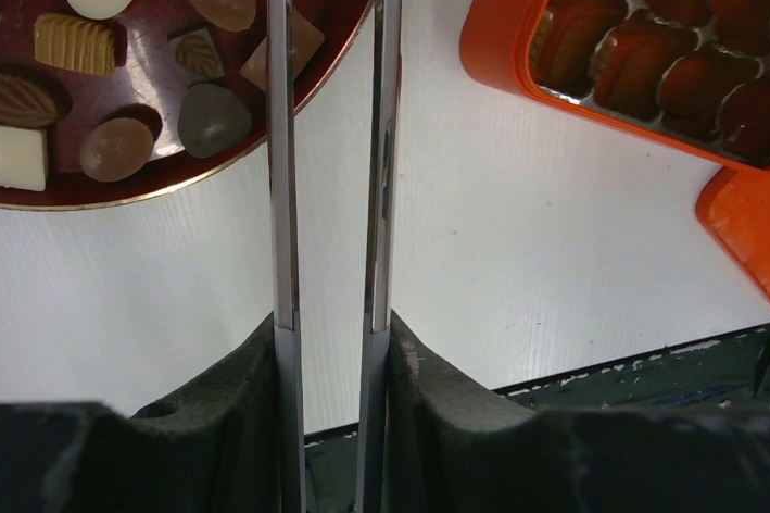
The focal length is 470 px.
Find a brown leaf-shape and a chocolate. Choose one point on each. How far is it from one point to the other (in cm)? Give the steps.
Brown leaf-shape: pixel (16, 97), depth ≈ 19.4 cm
Chocolate: pixel (116, 149), depth ≈ 20.9 cm
Gap across the image ≈ 3.9 cm
Depth gap = 20.9 − 19.4 = 1.5 cm
Total distance = √(gap across the image² + depth gap²) = √(3.9² + 1.5²) = 4.2 cm
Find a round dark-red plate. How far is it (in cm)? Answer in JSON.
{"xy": [144, 83], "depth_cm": 21.5}
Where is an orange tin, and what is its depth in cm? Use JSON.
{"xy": [628, 57], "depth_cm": 22.2}
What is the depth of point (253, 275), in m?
0.28
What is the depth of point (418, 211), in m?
0.28
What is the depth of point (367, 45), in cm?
23.1
